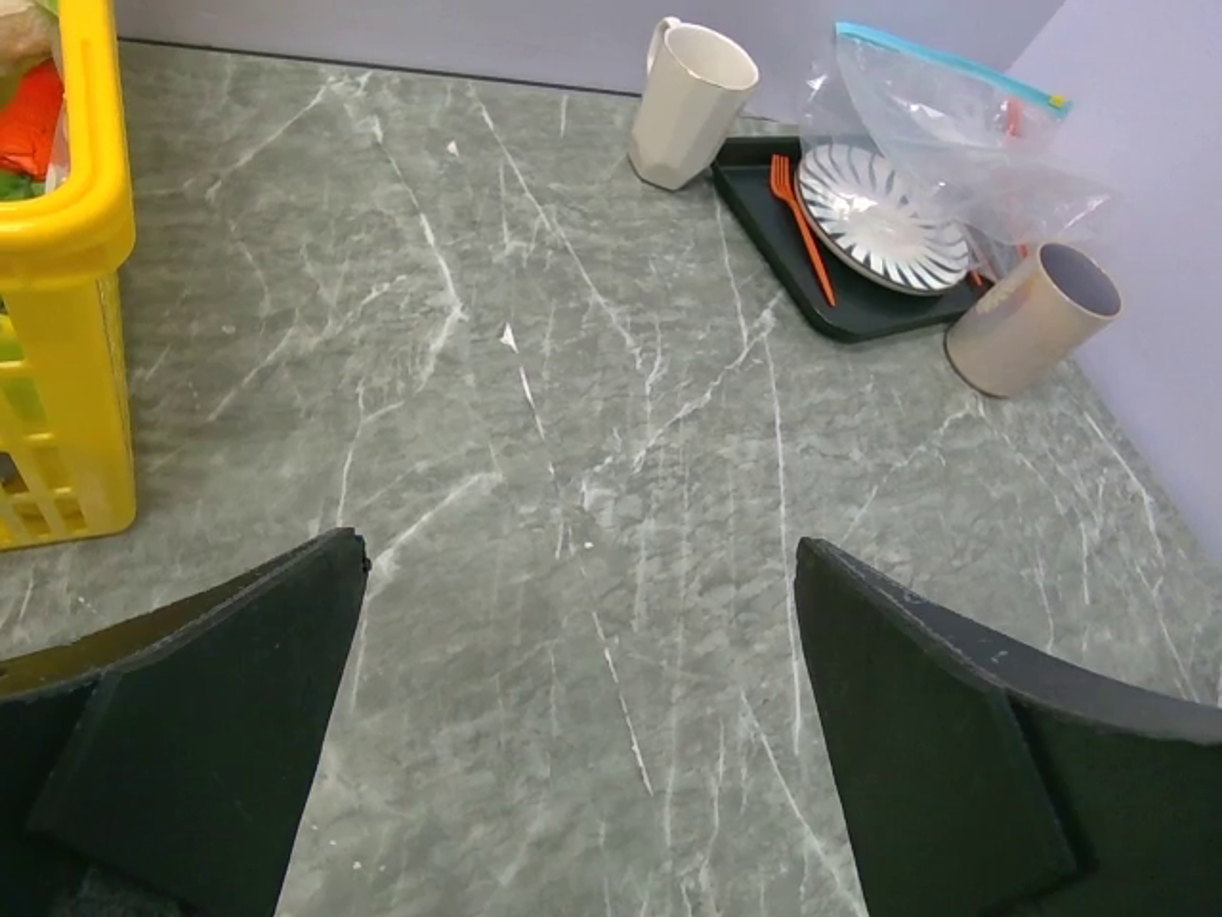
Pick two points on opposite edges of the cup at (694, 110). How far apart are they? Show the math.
Physical size ~ 7.7 cm
Opposite edges: (643, 94), (732, 123)
Apparent size = sqrt((732 - 643)**2 + (123 - 94)**2) = 94 px
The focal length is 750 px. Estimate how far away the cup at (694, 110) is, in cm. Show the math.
Depth = focal length * physical size / apparent size = 750 * 7.7 / 94 = 61.4 cm
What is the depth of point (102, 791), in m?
0.073
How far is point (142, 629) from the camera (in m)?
0.093
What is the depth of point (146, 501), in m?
0.389
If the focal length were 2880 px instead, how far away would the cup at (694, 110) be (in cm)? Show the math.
Depth = focal length * physical size / apparent size = 2880 * 7.7 / 94 = 235.9 cm
